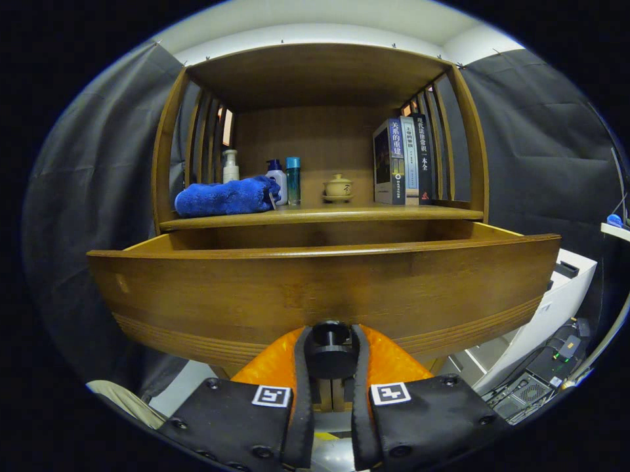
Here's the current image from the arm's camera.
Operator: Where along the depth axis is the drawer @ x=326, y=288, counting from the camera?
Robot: 13.8 centimeters.
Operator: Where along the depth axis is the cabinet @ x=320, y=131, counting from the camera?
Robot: 58.7 centimeters.
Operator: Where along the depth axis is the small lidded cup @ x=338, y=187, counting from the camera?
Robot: 54.0 centimeters.
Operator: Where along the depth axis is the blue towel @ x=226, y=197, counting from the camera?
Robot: 31.8 centimeters.
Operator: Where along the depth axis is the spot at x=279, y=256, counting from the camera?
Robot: 13.4 centimeters.
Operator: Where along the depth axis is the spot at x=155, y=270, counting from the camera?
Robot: 14.0 centimeters.
